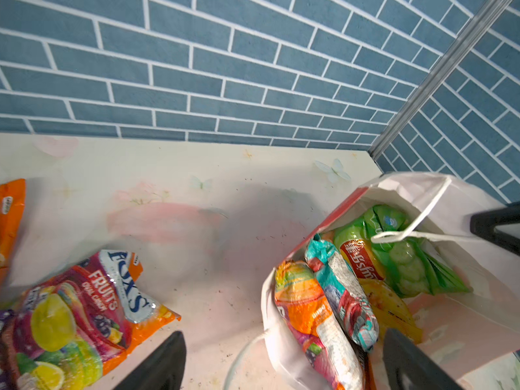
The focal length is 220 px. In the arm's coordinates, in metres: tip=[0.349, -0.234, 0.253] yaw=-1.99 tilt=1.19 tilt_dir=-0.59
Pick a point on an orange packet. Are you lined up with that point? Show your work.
Orange packet: pixel (304, 310)
Spot straight below the gripper: (203, 383)
Gap right in the image ≈ 0.065 m
Gap up in the image ≈ 0.045 m
Image right, in the arm's axes = (cos(yaw), sin(yaw)) = (cos(-1.99), sin(-1.99)) = (-0.407, -0.913)
Image up, in the arm's axes = (-sin(yaw), cos(yaw)) = (0.913, -0.407)
Move = gap right · image right + gap up · image up = 0.065 · (-0.407, -0.913) + 0.045 · (0.913, -0.407) = (0.015, -0.078) m
Target = tip + move = (0.349, -0.234) + (0.015, -0.078) = (0.364, -0.312) m
Distance to move = √(0.015² + (-0.078)²) = 0.079 m
Lined up (within 0.02 m)? 0.079 ≥ 0.02, so no
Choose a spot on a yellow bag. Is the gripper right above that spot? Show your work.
Yellow bag: pixel (388, 307)
Spot straight below the gripper: (203, 383)
Gap right in the image ≈ 0.180 m
Gap up in the image ≈ 0.061 m
Image right, in the arm's axes = (cos(yaw), sin(yaw)) = (cos(-1.99), sin(-1.99)) = (-0.407, -0.913)
Image up, in the arm's axes = (-sin(yaw), cos(yaw)) = (0.913, -0.407)
Move = gap right · image right + gap up · image up = 0.180 · (-0.407, -0.913) + 0.061 · (0.913, -0.407) = (-0.018, -0.189) m
Target = tip + move = (0.349, -0.234) + (-0.018, -0.189) = (0.331, -0.423) m
Distance to move = √((-0.018)² + (-0.189)²) = 0.190 m
Lined up (within 0.02 m)? 0.190 ≥ 0.02, so no
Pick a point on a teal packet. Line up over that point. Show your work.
Teal packet: pixel (344, 296)
Spot straight below the gripper: (203, 383)
Gap right in the image ≈ 0.112 m
Gap up in the image ≈ 0.062 m
Image right, in the arm's axes = (cos(yaw), sin(yaw)) = (cos(-1.99), sin(-1.99)) = (-0.407, -0.913)
Image up, in the arm's axes = (-sin(yaw), cos(yaw)) = (0.913, -0.407)
Move = gap right · image right + gap up · image up = 0.112 · (-0.407, -0.913) + 0.062 · (0.913, -0.407) = (0.011, -0.127) m
Target = tip + move = (0.349, -0.234) + (0.011, -0.127) = (0.360, -0.361) m
Distance to move = √(0.011² + (-0.127)²) = 0.127 m
Lined up to begin with (within 0.02 m)? 0.127 ≥ 0.02, so no
